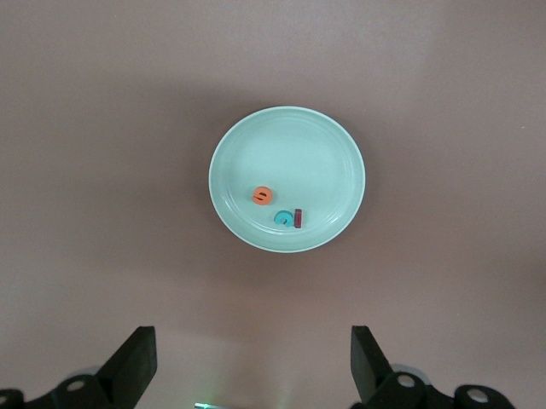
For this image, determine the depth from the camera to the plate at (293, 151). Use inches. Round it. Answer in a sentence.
The plate at (293, 151) has a depth from the camera of 17 inches.

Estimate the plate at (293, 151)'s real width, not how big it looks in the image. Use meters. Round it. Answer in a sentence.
To fit around the plate at (293, 151), the fingers should spread 0.20 meters.

